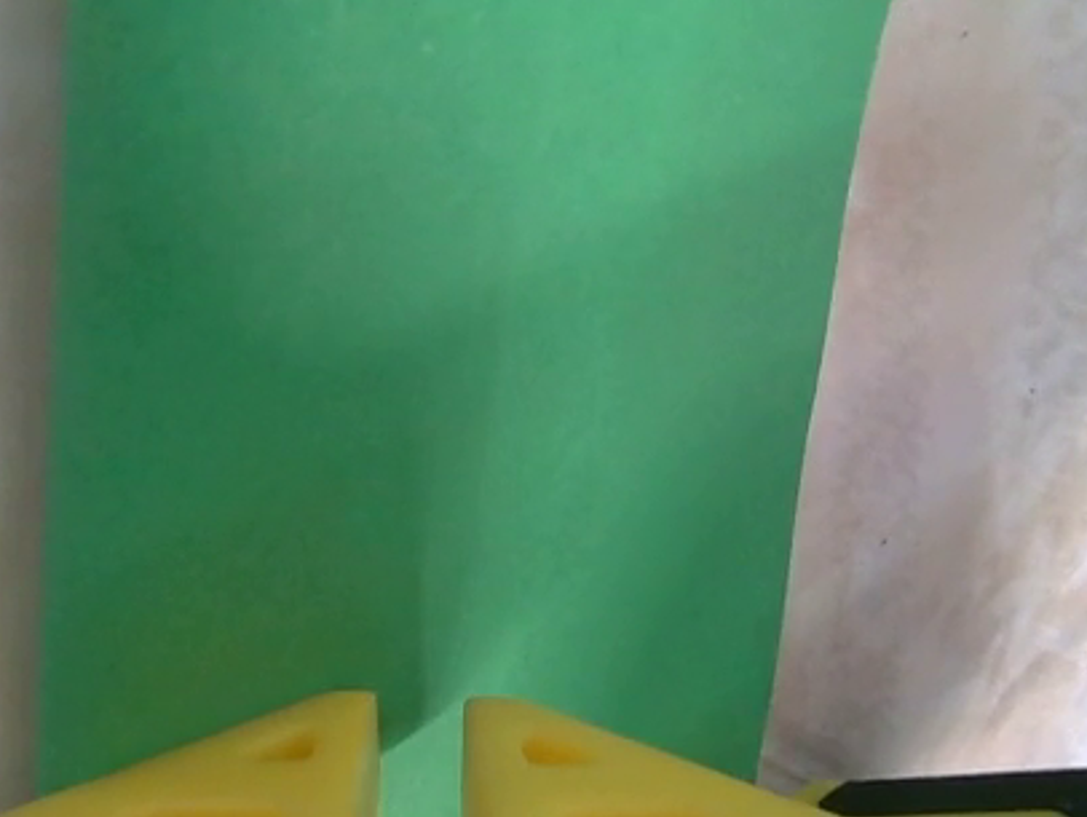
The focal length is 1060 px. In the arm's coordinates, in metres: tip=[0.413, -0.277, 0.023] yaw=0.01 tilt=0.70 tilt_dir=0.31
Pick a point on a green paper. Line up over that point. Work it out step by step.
Green paper: pixel (475, 28)
Where the gripper would land: (399, 726)
Gap right in the image ≈ 0.007 m
Gap up in the image ≈ 0.061 m
Image right, in the arm's axes = (cos(yaw), sin(yaw)) = (cos(0.01), sin(0.01)) = (1.000, 0.010)
Image up, in the arm's axes = (-sin(yaw), cos(yaw)) = (-0.010, 1.000)
Move = gap right × image right + gap up × image up = 0.007 × (1.000, 0.010) + 0.061 × (-0.010, 1.000) = (0.006, 0.061) m
Target = tip + move = (0.413, -0.277) + (0.006, 0.061) = (0.419, -0.216) m
Length of the move = √(0.006² + 0.061²) = 0.061 m
Lined up before moving (within 0.02 m)? 0.061 ≥ 0.02, so no
